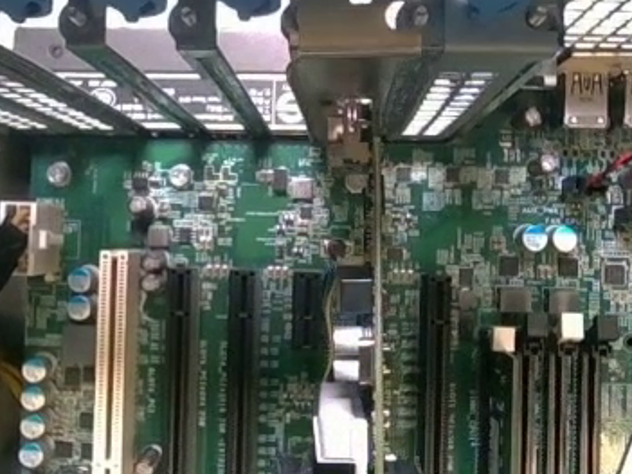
### The surface at x=164, y=82 from the green motherboard at pixel x=616, y=238, distance?
Somewhere around 15.3 cm.

### The surface at x=236, y=460 from the surface at x=234, y=130, distance?
Somewhere around 10.6 cm.

### The surface at x=607, y=18 from the surface at x=542, y=348, distance?
Somewhere around 10.0 cm.

### The surface at x=112, y=244 from the surface at x=231, y=211, distance?
Somewhere around 4.1 cm.

### What is the depth value of the green motherboard at pixel x=616, y=238?
23.0 cm, roughly.

